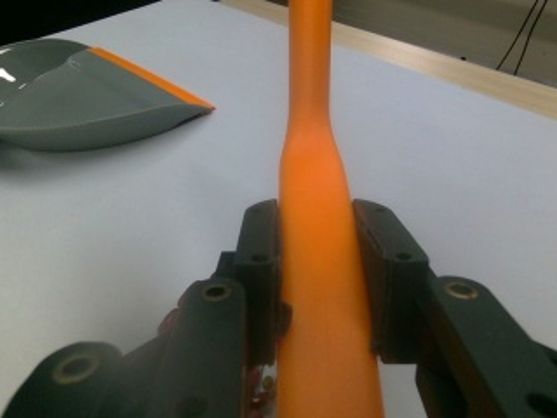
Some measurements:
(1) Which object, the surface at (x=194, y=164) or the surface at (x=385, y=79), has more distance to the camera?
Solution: The surface at (x=385, y=79).
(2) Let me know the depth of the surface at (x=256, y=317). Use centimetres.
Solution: 7.8 cm.
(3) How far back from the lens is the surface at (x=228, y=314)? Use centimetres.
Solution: 6.5 cm.
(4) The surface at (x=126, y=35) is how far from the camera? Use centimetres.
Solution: 41.3 cm.
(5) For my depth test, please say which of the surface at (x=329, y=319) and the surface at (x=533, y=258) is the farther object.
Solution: The surface at (x=533, y=258).
